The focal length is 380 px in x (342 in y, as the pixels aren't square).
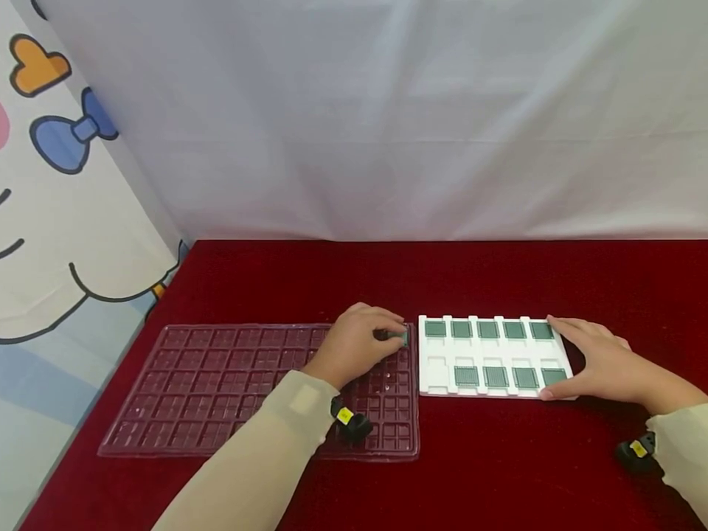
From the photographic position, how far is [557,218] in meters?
0.61

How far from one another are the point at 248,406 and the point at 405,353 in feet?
0.73

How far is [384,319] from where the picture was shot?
0.50m

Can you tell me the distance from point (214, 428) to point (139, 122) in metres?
0.49

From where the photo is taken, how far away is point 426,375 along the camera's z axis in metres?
0.50

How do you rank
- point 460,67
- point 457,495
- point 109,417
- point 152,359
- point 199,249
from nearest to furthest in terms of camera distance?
point 457,495, point 460,67, point 109,417, point 152,359, point 199,249

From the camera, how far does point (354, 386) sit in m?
0.51

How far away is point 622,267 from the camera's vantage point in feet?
1.95

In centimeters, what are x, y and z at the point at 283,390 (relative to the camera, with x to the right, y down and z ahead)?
(-7.5, 14.8, 41.0)

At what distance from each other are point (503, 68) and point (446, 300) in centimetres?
35.6

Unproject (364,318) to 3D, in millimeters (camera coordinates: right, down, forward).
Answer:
(14, 76, 483)

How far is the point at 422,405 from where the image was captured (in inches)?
18.69

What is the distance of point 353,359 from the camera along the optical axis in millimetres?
452

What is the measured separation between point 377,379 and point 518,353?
19.9 centimetres

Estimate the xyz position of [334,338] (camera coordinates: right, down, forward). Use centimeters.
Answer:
(-2.3, 10.1, 46.9)

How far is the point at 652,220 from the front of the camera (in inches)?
23.80

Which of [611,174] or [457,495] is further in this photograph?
[611,174]

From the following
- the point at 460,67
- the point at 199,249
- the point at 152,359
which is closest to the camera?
the point at 460,67

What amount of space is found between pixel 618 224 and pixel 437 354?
16.30 inches

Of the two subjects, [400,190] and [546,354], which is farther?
[400,190]

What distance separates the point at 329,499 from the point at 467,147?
529mm

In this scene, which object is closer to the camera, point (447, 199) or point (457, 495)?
point (457, 495)

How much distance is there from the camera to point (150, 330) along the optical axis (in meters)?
0.62
